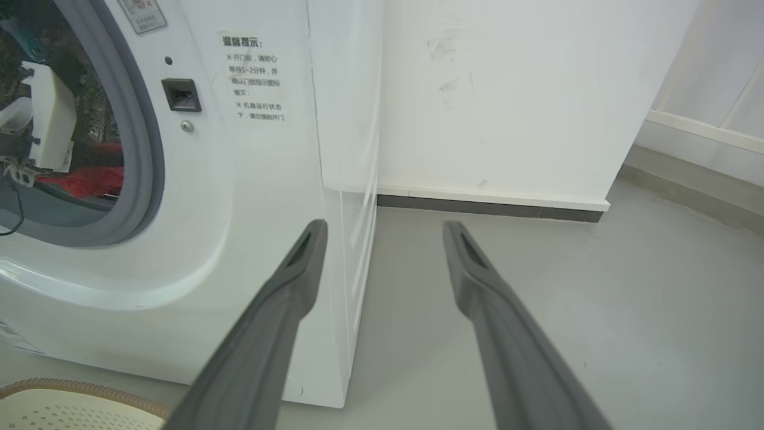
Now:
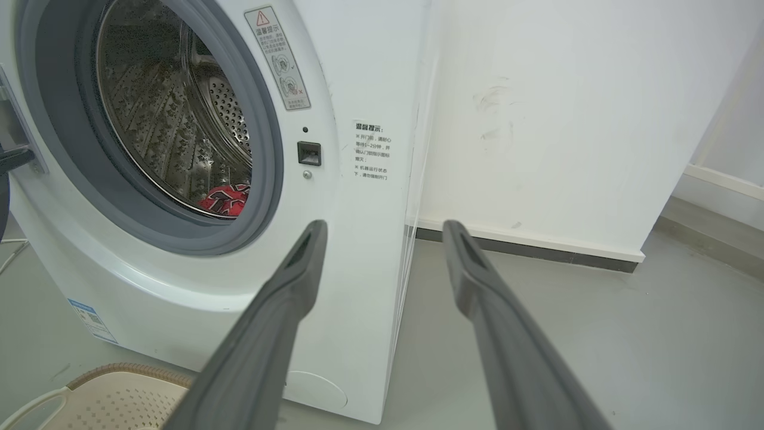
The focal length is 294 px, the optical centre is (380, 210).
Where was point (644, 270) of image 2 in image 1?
[610, 219]
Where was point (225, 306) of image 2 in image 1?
[139, 303]
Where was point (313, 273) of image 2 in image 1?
on the gripper
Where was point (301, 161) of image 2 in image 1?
[173, 108]
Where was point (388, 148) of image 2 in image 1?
[275, 72]
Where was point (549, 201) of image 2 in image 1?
[513, 155]
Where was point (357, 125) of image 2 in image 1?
[224, 40]
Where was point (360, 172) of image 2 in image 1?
[246, 112]
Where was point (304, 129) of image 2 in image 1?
[167, 60]
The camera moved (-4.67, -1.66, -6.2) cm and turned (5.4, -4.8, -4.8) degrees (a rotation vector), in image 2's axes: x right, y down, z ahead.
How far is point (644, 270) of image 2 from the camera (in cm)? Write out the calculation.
Same point in image 1: (610, 219)
Lens distortion: too large to triangulate
Depth ~ 91.6 cm
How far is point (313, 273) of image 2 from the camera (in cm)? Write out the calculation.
Same point in image 1: it moves with the camera, so can't triangulate
Depth ~ 9.1 cm
